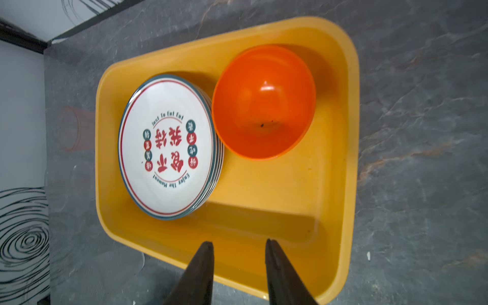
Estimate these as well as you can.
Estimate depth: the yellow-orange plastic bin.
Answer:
224 millimetres
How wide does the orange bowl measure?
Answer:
110 millimetres
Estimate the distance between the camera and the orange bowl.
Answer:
219 millimetres
